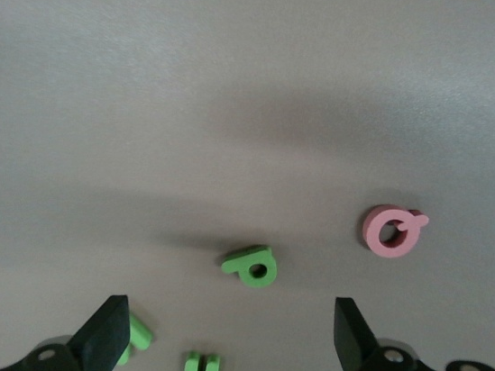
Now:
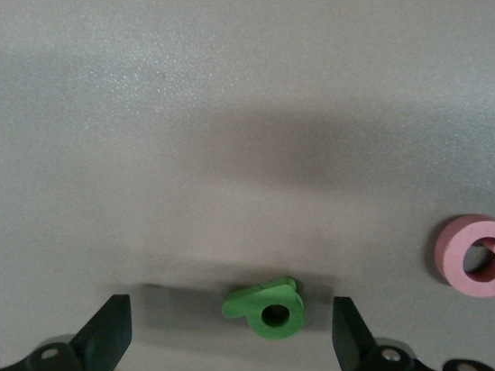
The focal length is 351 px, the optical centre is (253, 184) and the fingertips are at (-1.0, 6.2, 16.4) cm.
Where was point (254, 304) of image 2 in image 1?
[243, 263]
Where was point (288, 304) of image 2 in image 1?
[266, 263]
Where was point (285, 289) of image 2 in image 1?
[264, 253]
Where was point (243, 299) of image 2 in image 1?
[236, 260]
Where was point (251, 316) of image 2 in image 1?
[241, 271]
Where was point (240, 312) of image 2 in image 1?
[234, 269]
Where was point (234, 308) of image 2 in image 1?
[230, 266]
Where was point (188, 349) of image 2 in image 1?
[195, 293]
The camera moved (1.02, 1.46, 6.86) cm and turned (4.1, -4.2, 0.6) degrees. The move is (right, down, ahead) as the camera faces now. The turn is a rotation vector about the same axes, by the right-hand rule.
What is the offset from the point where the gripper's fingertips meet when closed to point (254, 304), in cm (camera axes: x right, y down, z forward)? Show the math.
Same point in image 1: (243, 263)
Lens distortion: small
With the camera's turn undone = (243, 263) rotated by (-4.1, 4.2, -0.6) degrees = (270, 290)
Shift in x = 270 − 254 = 16 px
Pixels from centre = 270 − 253 = 17 px
Depth = (focal length × move right − pixels from centre × move ahead) / shift = (351 × 1.02 − 17 × 6.86) / 16 = (358.02 − 116.62) / 16 = 241.4 / 16 = 15.1 cm
Right of the camera = (x − centre x) × depth / focal length = (254 − 253) × 15.1 / 351 = 0.0 cm
Down from the camera = (y − centre y) × depth / focal length = (304 − 184) × 15.1 / 351 = 5.2 cm
From the fingertips = (right, down, depth) − fingertips = (0.0, 5.2, 15.1) − (-1.0, 6.2, 16.4) = (1.0, -1.0, -1.3) cm
Is that point where the fingertips would close? maybe
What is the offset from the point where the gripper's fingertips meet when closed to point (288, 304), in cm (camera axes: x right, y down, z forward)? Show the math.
Same point in image 1: (266, 263)
Lens distortion: small
With the camera's turn undone = (266, 263) rotated by (-4.1, 4.2, -0.6) degrees = (293, 290)
Shift in y = 290 − 304 = -14 px
Pixels from centre = 290 − 184 = 106 px
Depth = (focal length × move down − pixels from centre × move ahead) / shift = (351 × 1.46 − 106 × 6.86) / (-14) = (512.46 − 727.16) / (-14) = -214.7 / (-14) = 15.3 cm
Right of the camera = (x − centre x) × depth / focal length = (288 − 253) × 15.3 / 351 = 1.5 cm
Down from the camera = (y − centre y) × depth / focal length = (304 − 184) × 15.3 / 351 = 5.2 cm
From the fingertips = (right, down, depth) − fingertips = (1.5, 5.2, 15.3) − (-1.0, 6.2, 16.4) = (2.5, -1.0, -1.1) cm
Is that point where the fingertips would close? maybe
